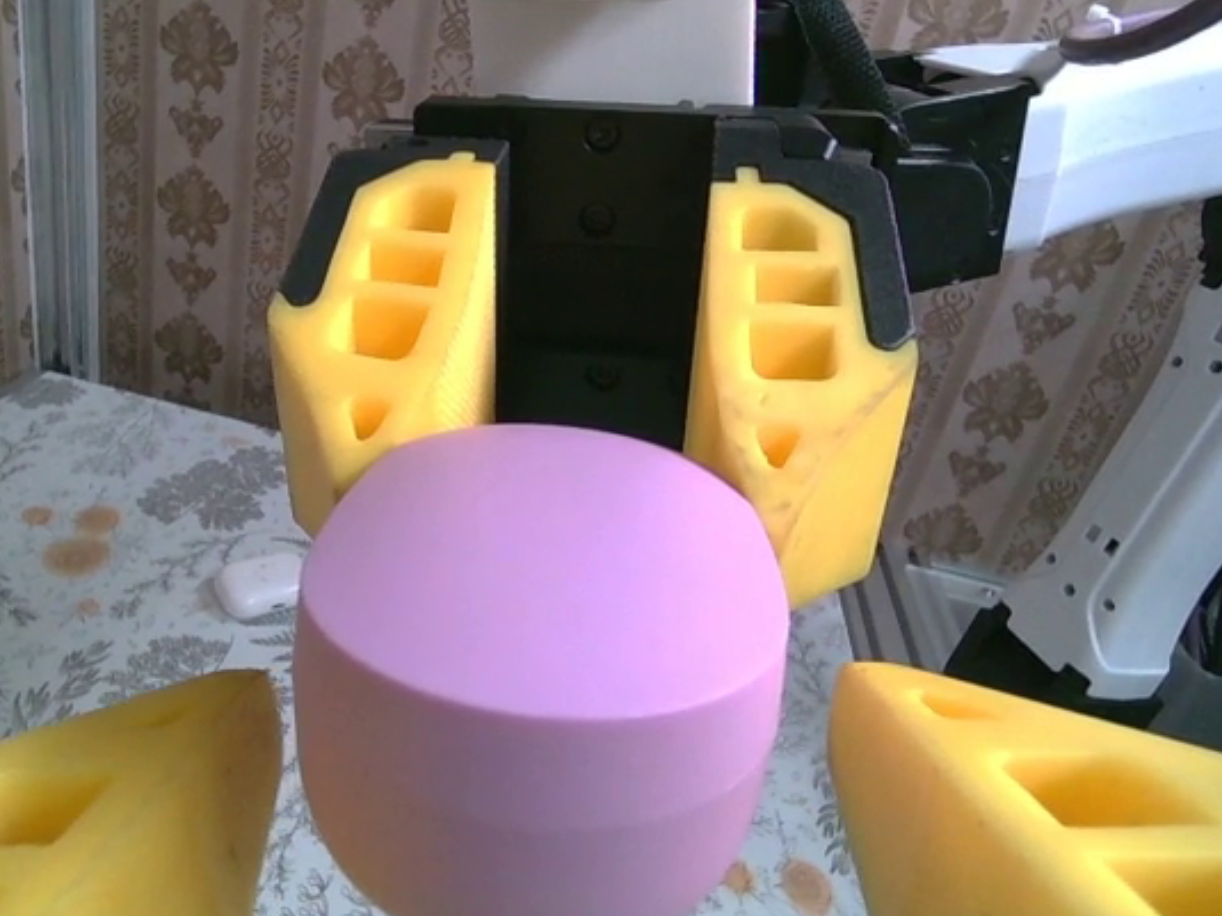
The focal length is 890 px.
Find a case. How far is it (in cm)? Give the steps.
Position in the image: (542, 656)
Edge pixels: (295, 676), (782, 676)
Size in pixels = 782 - 295 = 487 px
Physical size ~ 3.5 cm
Depth = focal length * physical size / size in pixels = 890 * 3.5 / 487 = 6.4 cm
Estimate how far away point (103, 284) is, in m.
0.822
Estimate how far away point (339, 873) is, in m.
0.419
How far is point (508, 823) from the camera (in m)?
0.057
